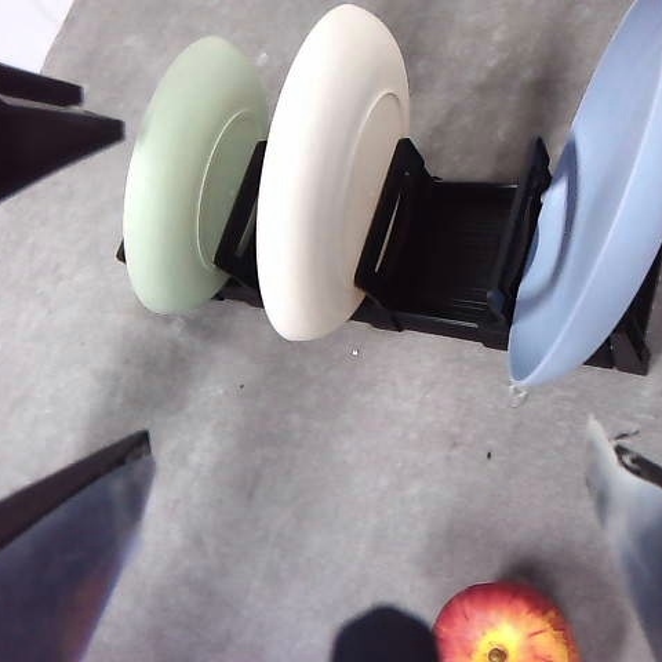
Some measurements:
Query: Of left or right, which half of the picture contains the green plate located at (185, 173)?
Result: left
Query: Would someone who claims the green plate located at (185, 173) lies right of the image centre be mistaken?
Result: yes
